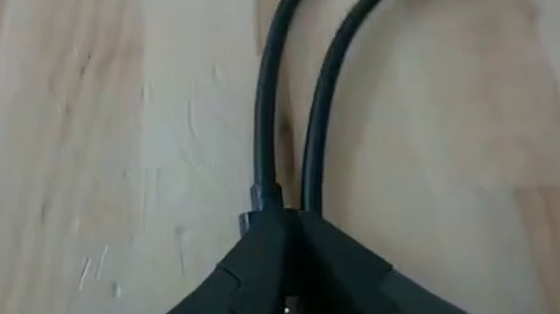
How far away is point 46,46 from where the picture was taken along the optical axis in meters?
0.109

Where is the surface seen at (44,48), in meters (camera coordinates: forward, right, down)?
(0.109, -0.060, -0.028)

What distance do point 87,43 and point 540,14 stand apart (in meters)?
0.129

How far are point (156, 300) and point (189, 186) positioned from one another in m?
0.026

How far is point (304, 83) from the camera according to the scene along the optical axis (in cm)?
11.9

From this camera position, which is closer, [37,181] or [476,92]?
[37,181]

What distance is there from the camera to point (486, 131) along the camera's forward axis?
0.120 m

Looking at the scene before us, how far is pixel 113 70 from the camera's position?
110 millimetres

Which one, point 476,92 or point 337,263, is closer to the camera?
point 337,263

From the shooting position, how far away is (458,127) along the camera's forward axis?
4.69 inches

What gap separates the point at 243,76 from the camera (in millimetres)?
115

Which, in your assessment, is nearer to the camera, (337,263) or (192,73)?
(337,263)

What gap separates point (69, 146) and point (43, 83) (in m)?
0.019

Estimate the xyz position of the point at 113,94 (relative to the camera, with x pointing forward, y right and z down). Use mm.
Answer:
(108, -41, -16)

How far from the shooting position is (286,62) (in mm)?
121

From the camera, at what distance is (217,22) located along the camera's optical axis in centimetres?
11.9

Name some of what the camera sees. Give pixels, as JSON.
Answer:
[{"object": "black cable", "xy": [269, 66]}]

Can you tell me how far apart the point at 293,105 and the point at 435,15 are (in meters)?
0.051
